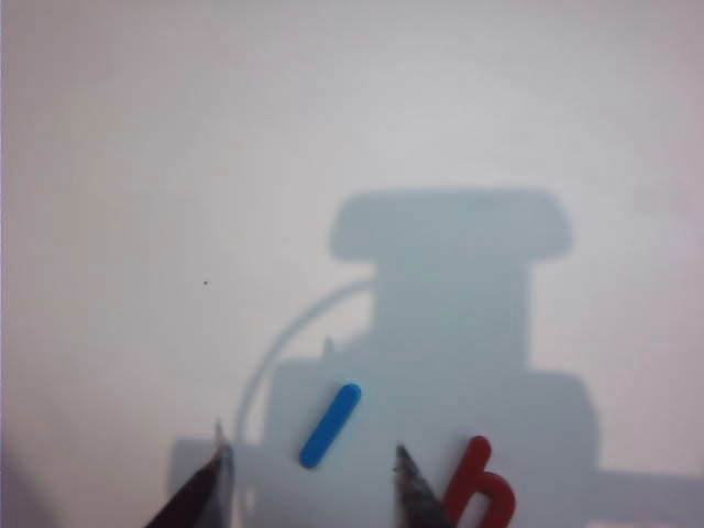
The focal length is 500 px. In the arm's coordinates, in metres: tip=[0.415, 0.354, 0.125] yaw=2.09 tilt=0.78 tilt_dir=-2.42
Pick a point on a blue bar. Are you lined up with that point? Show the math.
Blue bar: pixel (329, 426)
Going straight down, the gripper lands at: (380, 417)
Offset right in the picture ≈ -0.018 m
Offset up in the picture ≈ -0.003 m
Picture right, in the arm's axes = (cos(yaw), sin(yaw)) = (cos(2.09), sin(2.09)) = (-0.496, 0.868)
Picture up, in the arm's axes = (-sin(yaw), cos(yaw)) = (-0.868, -0.496)
Move = offset right × picture right + offset up × picture up = -0.018 × (-0.496, 0.868) + (-0.003) × (-0.868, -0.496) = (0.012, -0.014) m
New position = tip + move = (0.415, 0.354) + (0.012, -0.014) = (0.427, 0.340) m
Distance to move = √(0.012² + (-0.014)²) = 0.018 m
Lined up (within 0.02 m)? 0.018 < 0.02, so yes
